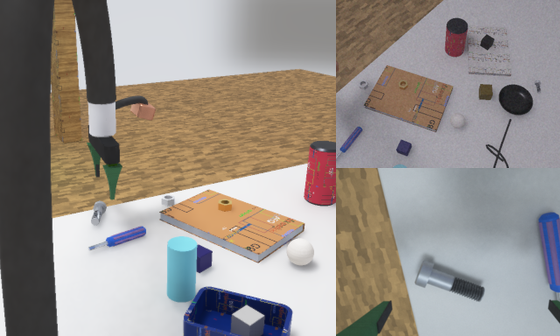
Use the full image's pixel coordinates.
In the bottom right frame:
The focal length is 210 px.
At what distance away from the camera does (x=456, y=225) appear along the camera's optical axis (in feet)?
0.64

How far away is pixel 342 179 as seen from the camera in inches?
33.74

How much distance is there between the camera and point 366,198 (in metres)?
0.88

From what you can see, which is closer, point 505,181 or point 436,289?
point 505,181

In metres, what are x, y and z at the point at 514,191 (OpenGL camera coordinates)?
(0.059, 0.054, -0.185)

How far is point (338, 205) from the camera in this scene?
2.910ft

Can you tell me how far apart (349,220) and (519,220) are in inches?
34.25

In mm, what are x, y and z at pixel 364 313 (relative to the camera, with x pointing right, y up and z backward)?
(-416, -309, -1035)

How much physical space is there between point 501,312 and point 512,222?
0.10m

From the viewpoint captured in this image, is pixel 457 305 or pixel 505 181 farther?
pixel 457 305

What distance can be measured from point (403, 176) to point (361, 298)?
957 millimetres

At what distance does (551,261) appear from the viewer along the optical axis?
0.613 feet

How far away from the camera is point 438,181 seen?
0.18 meters

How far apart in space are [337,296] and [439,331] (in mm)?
950

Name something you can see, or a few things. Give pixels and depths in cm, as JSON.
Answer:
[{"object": "screwdriver", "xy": [554, 253], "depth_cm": 18.2}, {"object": "bolt", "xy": [448, 282], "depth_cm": 19.1}]

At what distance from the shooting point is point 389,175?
185 mm

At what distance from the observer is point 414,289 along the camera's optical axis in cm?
21.6
